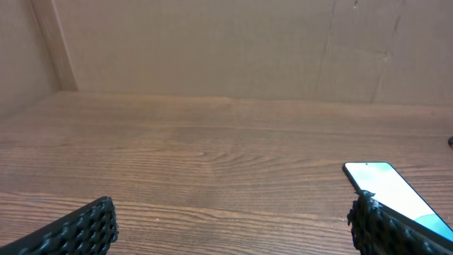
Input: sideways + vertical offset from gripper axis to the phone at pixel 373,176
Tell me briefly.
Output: Move 8.6 in to the right and 5.6 in down.
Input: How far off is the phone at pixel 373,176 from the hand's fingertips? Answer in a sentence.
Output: The phone at pixel 373,176 sits 13.0 in from the gripper's fingertips.
